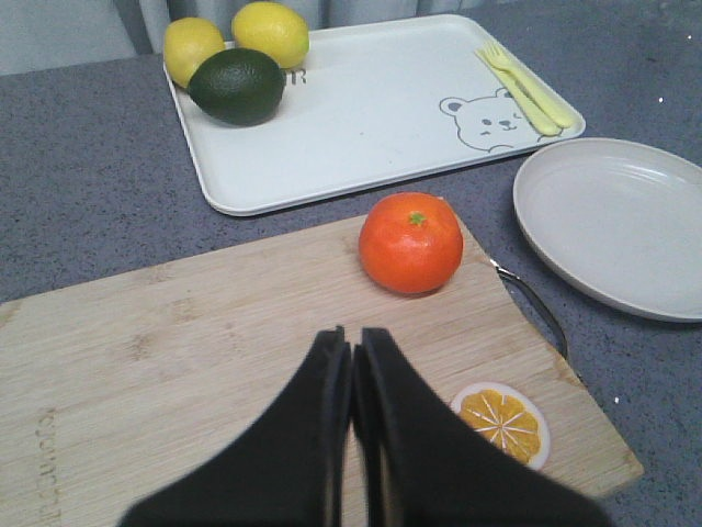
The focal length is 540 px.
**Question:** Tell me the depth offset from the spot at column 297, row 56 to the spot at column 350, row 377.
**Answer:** around -443 millimetres

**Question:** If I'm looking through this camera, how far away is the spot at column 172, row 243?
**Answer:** around 412 millimetres

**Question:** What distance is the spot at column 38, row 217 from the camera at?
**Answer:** around 422 millimetres

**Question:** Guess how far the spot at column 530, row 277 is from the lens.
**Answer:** around 408 millimetres

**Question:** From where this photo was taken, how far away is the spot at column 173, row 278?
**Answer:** around 374 millimetres

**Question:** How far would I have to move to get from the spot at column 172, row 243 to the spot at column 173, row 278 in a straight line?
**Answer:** around 47 millimetres

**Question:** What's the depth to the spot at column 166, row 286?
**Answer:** around 369 millimetres

